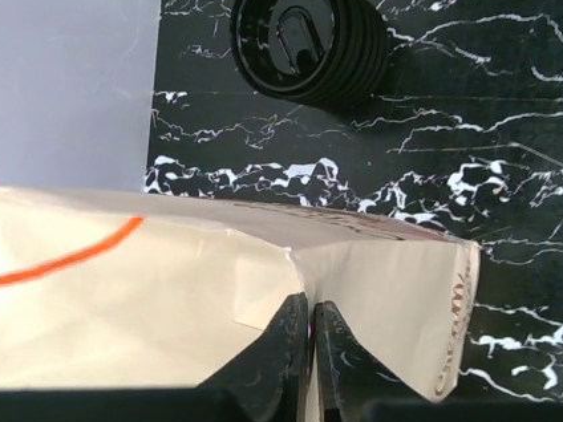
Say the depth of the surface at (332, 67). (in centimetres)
34.5 cm
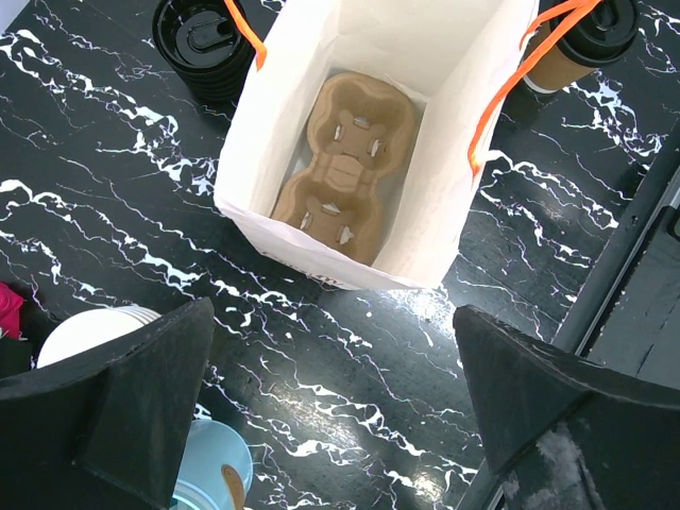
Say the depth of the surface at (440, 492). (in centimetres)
45.0 cm
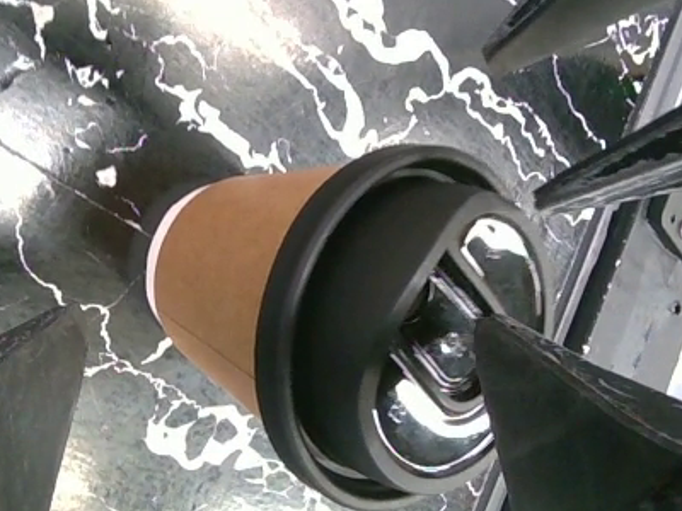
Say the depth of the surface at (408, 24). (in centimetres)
27.2 cm
